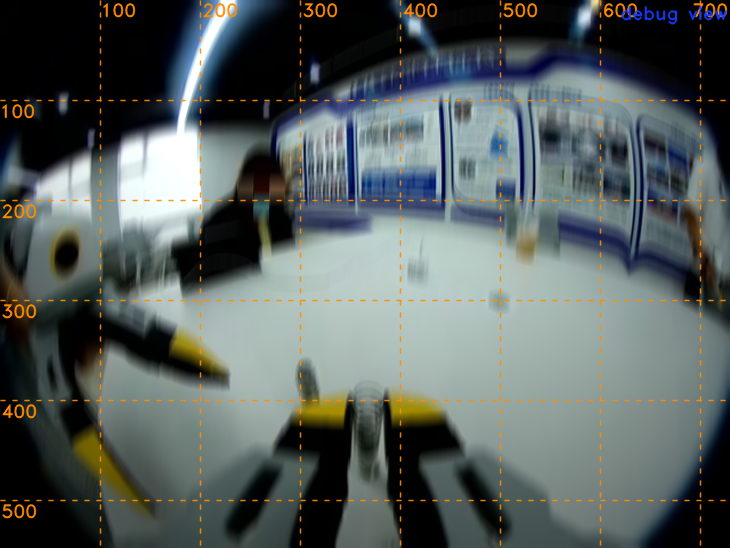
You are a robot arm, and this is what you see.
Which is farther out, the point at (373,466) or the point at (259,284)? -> point at (259,284)
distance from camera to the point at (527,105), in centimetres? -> 122.7
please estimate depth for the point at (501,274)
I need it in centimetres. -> 50.3
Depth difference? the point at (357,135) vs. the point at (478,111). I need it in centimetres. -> 99.6
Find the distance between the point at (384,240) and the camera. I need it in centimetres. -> 82.0
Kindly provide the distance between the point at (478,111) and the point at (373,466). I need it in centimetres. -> 236.2
